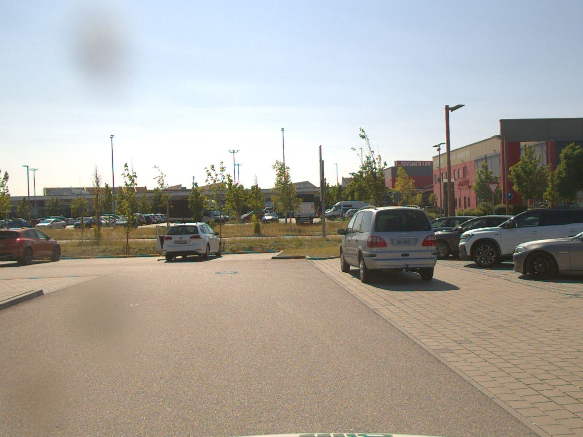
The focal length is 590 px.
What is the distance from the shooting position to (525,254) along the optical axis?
1389 cm

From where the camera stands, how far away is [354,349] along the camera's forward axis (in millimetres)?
6754

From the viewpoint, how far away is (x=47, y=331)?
7972mm

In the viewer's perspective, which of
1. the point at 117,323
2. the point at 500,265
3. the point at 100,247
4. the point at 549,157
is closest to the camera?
the point at 117,323

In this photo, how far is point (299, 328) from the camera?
818 centimetres

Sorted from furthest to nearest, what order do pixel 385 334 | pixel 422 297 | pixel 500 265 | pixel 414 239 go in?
pixel 500 265, pixel 414 239, pixel 422 297, pixel 385 334

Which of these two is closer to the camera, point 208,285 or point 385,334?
point 385,334

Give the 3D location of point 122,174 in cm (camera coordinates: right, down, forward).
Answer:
(-945, -237, 3328)

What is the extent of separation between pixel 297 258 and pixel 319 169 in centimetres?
1730

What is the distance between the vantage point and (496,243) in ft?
56.3

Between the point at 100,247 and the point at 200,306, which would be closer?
the point at 200,306

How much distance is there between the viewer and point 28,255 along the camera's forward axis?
24850mm

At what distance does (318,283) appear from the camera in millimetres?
13849

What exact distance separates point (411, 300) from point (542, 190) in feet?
191

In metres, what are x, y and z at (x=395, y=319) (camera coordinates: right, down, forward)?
(1.59, 1.48, 9.01)

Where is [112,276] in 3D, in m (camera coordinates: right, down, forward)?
(-4.92, 1.51, 16.43)

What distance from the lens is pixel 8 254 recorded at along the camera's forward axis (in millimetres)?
23787

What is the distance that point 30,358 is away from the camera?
254 inches

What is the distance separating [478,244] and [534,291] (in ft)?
19.1

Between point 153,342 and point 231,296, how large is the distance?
4.20m

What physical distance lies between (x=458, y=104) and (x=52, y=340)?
72.3 feet

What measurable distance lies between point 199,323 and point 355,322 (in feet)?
7.39

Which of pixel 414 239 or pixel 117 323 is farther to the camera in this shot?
pixel 414 239
